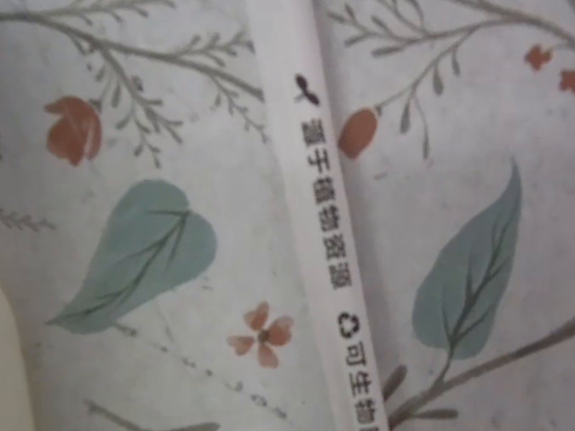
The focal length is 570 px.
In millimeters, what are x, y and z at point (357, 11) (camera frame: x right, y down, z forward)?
(14, -33, 107)

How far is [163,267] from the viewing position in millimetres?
112

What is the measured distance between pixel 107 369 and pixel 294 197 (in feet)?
0.151

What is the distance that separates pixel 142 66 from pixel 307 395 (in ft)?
0.209

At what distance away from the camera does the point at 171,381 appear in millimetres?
109

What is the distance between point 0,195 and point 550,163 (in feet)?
0.333

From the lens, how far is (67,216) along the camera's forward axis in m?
0.118

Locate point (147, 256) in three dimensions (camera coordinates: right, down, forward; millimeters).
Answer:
(-24, 8, 113)

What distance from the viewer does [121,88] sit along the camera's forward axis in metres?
0.118

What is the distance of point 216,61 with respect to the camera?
4.46 inches

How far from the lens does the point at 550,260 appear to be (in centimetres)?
9.3

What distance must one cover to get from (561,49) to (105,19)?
8.2cm

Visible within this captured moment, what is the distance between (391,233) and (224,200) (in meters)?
0.031

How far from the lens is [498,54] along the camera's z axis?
100 mm

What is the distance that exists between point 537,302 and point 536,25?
45 millimetres

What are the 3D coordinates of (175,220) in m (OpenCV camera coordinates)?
(-0.019, 0.002, 0.112)

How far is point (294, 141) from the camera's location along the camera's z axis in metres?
0.108

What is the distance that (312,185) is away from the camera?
106mm
